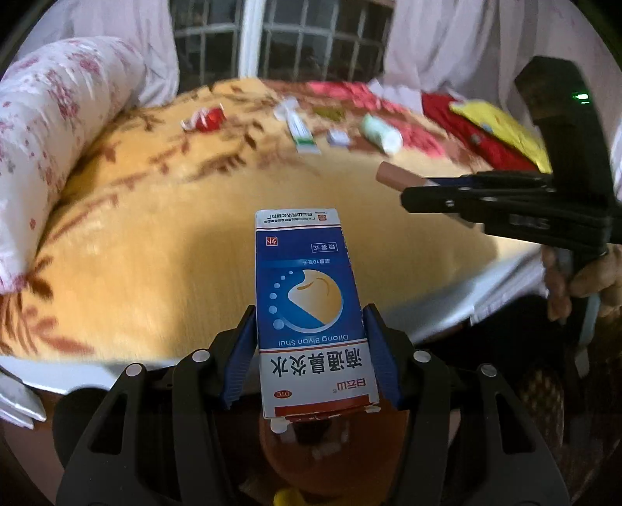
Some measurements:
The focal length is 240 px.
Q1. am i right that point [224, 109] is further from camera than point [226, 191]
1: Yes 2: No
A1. 1

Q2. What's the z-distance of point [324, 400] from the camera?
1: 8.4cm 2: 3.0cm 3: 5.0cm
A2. 1

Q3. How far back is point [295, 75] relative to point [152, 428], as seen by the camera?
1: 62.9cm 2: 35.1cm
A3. 1

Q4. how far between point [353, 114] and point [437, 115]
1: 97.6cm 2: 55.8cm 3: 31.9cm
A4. 3

